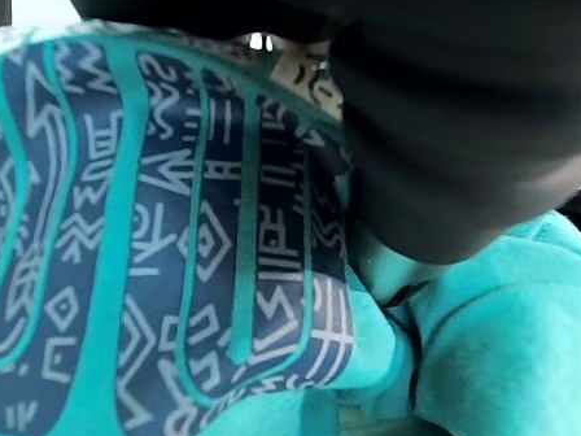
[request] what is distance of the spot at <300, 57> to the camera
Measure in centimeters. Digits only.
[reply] 10
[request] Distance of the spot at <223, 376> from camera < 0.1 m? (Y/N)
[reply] Y
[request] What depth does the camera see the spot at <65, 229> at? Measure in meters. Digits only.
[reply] 0.08
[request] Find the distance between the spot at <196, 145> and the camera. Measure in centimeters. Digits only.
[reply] 8
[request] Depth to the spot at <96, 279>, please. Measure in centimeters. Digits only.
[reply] 8
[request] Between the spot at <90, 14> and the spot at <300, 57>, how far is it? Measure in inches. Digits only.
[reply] 2
